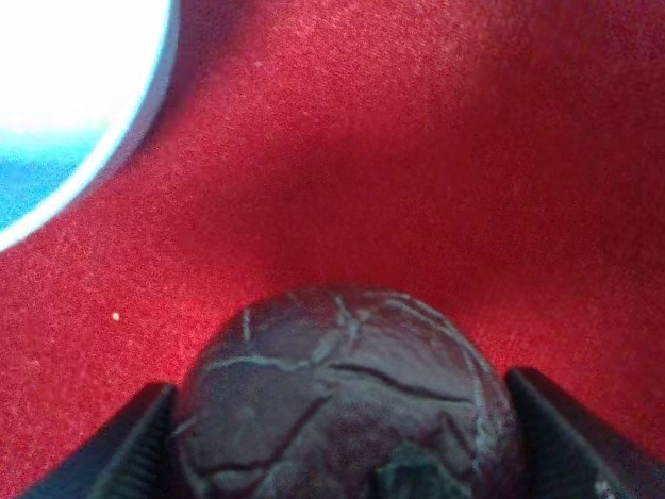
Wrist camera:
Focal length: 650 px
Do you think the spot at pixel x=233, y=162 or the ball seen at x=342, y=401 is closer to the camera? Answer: The ball seen at x=342, y=401.
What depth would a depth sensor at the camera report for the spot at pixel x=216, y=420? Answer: 0.088 m.
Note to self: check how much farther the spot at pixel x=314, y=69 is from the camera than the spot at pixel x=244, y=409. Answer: 0.075 m.
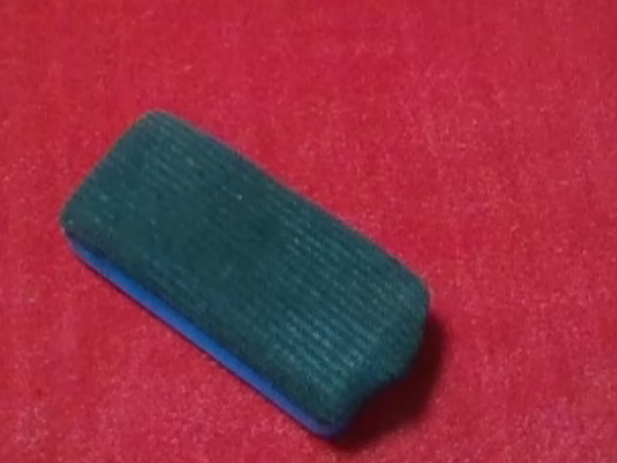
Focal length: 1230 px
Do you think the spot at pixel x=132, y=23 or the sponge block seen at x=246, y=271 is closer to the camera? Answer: The sponge block seen at x=246, y=271.
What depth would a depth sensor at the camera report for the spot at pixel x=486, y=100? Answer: 0.440 m.
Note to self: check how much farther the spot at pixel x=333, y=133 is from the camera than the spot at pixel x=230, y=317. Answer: 0.062 m.
